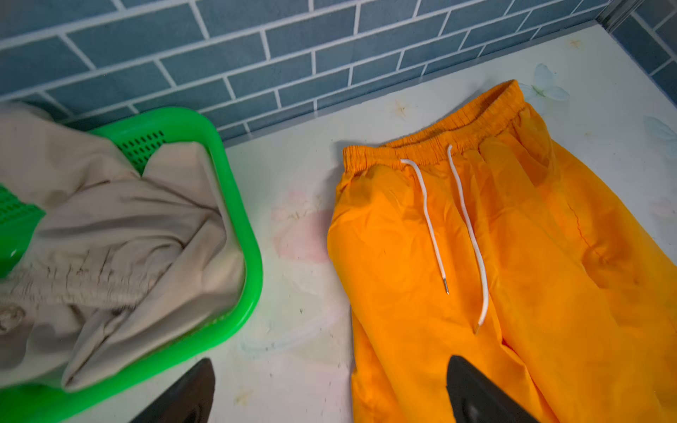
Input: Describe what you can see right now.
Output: A pair of orange drawstring shorts or pants lies on a pale surface beside a green basket holding beige clothing, with dark gripper tips at the bottom of the view.
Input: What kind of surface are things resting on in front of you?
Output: They are on a pale surface with faint floral patterns, next to a wall with a brick pattern.
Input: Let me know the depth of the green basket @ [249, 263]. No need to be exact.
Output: 24 cm or so.
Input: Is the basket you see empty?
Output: No, there is fabric in it.
